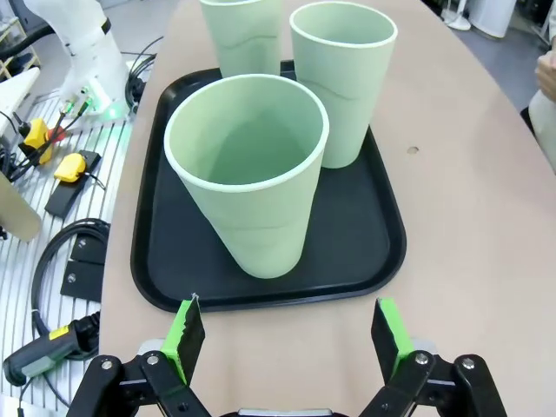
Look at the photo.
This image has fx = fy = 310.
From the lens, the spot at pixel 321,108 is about 16.2 centimetres away.
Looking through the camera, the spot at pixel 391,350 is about 10.3 centimetres away.
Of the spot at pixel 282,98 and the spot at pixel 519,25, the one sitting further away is the spot at pixel 519,25.
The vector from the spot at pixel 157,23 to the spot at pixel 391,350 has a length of 303.0 centimetres.
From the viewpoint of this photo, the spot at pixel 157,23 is 227.2 centimetres away.
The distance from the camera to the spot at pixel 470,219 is 30.2 centimetres.
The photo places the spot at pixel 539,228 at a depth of 29.1 centimetres.
